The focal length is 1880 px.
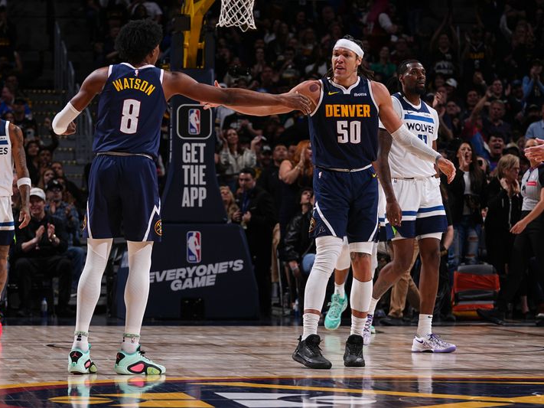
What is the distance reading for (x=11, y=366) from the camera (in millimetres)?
13122

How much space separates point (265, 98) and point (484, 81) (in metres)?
22.9

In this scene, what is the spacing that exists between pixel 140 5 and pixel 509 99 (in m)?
6.99

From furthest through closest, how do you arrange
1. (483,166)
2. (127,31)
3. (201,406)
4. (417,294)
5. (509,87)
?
1. (509,87)
2. (483,166)
3. (417,294)
4. (127,31)
5. (201,406)

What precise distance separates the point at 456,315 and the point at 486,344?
6718 mm

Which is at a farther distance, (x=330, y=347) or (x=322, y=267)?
(x=330, y=347)

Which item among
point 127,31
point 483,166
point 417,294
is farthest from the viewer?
point 483,166

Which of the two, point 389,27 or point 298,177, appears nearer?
point 298,177

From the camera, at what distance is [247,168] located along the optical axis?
85.1ft

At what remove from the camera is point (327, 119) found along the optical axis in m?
13.6

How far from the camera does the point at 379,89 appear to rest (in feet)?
45.5

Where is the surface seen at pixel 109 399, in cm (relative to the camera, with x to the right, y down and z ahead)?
(-87, 105, 1005)

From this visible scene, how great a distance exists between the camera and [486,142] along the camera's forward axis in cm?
3137

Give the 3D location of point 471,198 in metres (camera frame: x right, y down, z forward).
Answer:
(2.62, -0.07, 24.73)

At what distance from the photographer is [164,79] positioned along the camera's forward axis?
41.0ft

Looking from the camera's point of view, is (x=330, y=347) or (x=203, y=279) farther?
(x=203, y=279)

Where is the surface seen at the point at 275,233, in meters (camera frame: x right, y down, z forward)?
(0.05, 0.41, 25.64)

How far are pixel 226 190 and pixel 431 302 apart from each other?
31.9ft

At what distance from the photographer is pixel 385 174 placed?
14791 mm

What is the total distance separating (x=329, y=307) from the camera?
20.9 meters

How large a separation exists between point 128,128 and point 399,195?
4280mm

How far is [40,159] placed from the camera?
28.0 m

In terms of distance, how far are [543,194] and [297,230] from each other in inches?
140
